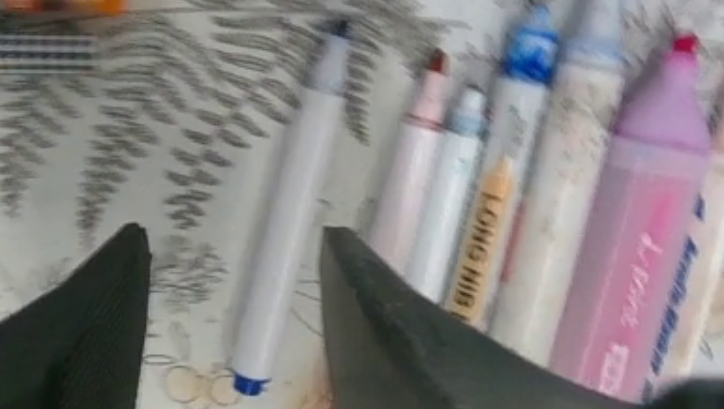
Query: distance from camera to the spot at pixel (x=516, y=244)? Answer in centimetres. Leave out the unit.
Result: 18.9
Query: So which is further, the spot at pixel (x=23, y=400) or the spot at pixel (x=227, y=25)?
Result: spot at pixel (x=227, y=25)
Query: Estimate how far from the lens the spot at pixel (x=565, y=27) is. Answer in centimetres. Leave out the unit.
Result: 18.6
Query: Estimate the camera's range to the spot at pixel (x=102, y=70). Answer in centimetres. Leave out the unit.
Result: 17.1
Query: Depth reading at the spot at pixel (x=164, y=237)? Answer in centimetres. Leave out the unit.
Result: 18.2
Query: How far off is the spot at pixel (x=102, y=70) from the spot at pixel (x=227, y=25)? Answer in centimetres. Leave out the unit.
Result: 2.9
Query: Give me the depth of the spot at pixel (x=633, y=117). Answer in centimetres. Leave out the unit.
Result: 18.6
